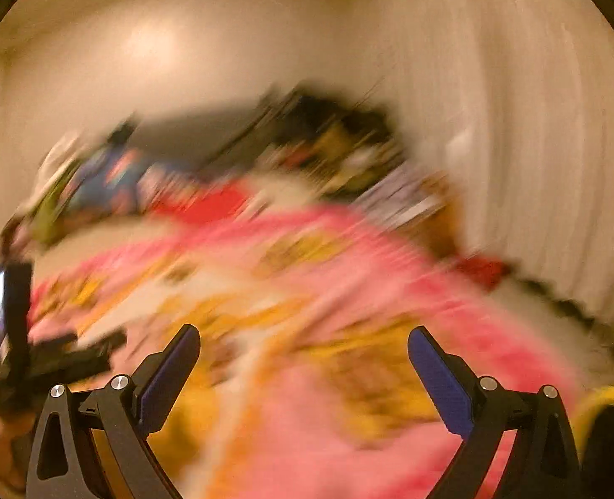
Prompt: Estimate the camera's range to pixel (321, 421). I need it in inches. Roughly is fine.
Response: 8 inches.

Prompt: When you look at this picture and think about how far things are from the camera, which would you say is nearer, pixel (200, 443) or pixel (193, 231)?
Response: That would be pixel (200, 443).

Prompt: What is the distance between the camera and pixel (286, 99), in inches? Roughly is fine.
Response: The depth is 62 inches.

